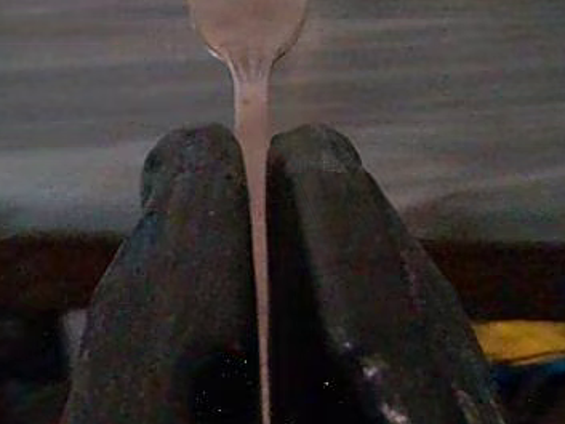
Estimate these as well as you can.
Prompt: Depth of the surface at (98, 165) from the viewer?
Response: 20.4 cm

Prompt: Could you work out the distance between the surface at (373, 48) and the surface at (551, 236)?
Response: 12.3 cm

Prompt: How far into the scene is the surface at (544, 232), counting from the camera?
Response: 21.3 cm

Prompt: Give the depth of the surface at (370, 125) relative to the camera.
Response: 23.8 cm

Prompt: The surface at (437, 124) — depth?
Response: 24.5 cm

